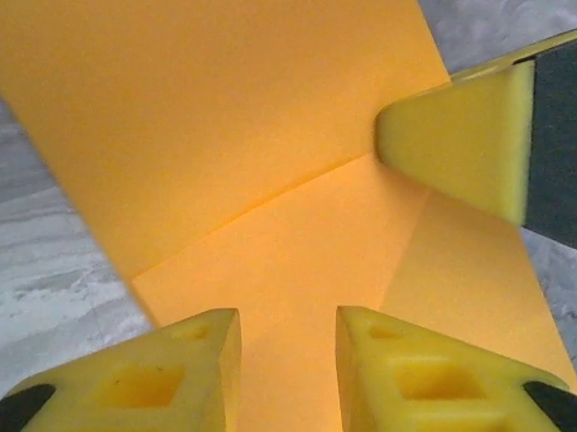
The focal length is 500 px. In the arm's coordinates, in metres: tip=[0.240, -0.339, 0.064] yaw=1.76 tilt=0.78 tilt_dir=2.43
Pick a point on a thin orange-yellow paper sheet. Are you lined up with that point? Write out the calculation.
Thin orange-yellow paper sheet: pixel (192, 18)
Where the gripper would land, going straight down: (180, 284)
Offset right in the picture ≈ -0.003 m
Offset up in the picture ≈ 0.067 m
Picture right, in the arm's axes = (cos(yaw), sin(yaw)) = (cos(1.76), sin(1.76)) = (-0.188, 0.982)
Picture up, in the arm's axes = (-sin(yaw), cos(yaw)) = (-0.982, -0.188)
Move = offset right * picture right + offset up * picture up = -0.003 * (-0.188, 0.982) + 0.067 * (-0.982, -0.188) = (-0.065, -0.016) m
Target = tip + move = (0.240, -0.339) + (-0.065, -0.016) = (0.175, -0.355) m
Length of the move = sqrt((-0.065)^2 + (-0.016)^2) = 0.067 m
Lined up (within 0.02 m)? 0.067 >= 0.02, so no
